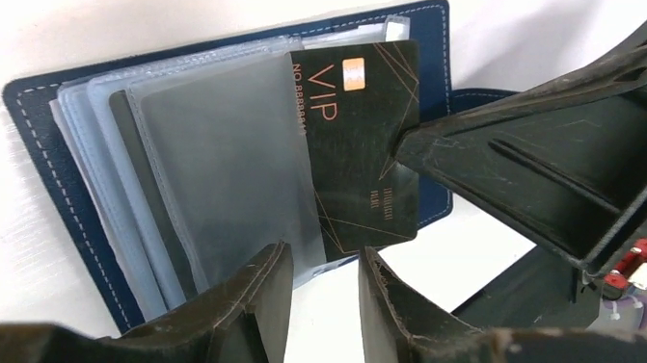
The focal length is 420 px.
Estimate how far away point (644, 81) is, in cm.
12.1
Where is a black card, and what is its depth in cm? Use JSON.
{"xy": [357, 80], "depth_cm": 15.1}
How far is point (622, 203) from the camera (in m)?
0.14
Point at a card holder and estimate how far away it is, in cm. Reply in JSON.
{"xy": [31, 90], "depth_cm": 11.1}
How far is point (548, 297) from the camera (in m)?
0.32
